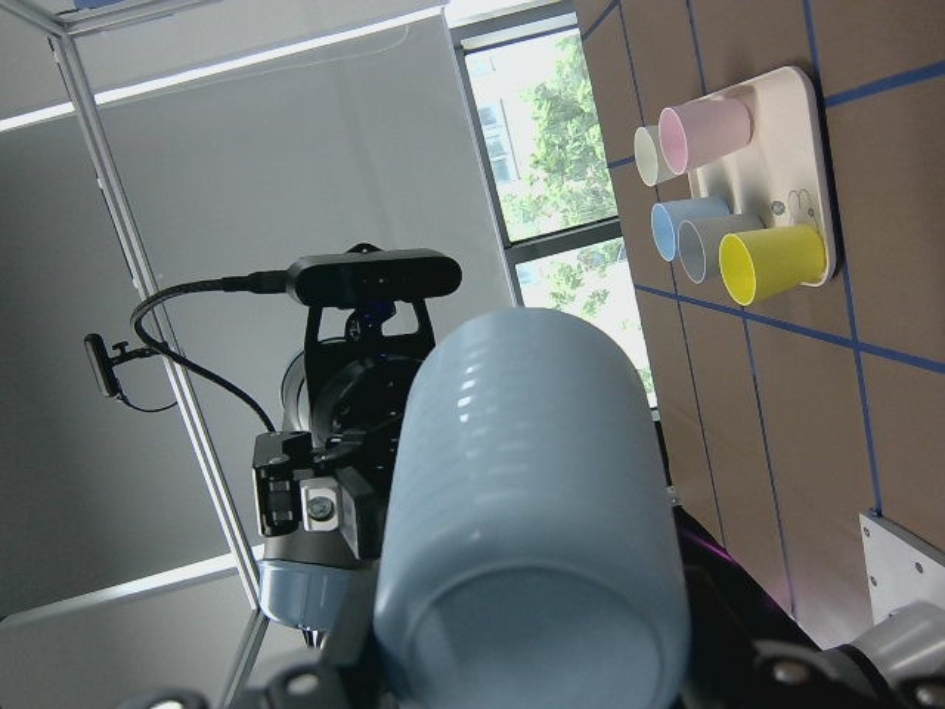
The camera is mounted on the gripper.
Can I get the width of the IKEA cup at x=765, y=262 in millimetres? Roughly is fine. 64
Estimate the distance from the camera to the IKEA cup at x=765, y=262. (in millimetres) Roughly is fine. 675
